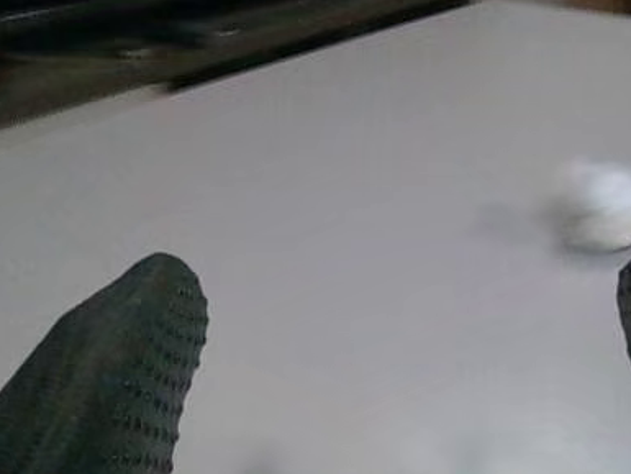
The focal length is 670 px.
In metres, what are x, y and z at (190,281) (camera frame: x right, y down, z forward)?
(-0.017, 0.006, 0.095)

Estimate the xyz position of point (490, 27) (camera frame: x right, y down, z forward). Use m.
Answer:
(0.232, -0.277, 0.868)

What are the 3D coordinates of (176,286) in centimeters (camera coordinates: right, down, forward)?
(-1.8, 0.7, 8.9)

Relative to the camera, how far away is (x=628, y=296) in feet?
0.32

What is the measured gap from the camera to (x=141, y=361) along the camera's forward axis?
2.94 inches

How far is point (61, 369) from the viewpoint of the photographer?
6.9cm

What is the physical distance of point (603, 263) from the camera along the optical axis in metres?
0.36

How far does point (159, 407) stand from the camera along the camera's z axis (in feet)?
0.27

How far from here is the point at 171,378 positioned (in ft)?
0.28

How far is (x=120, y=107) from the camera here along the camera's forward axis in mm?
1022

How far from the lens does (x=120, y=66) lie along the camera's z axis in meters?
1.01

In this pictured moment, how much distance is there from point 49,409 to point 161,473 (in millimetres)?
22

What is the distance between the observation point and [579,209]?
0.36m
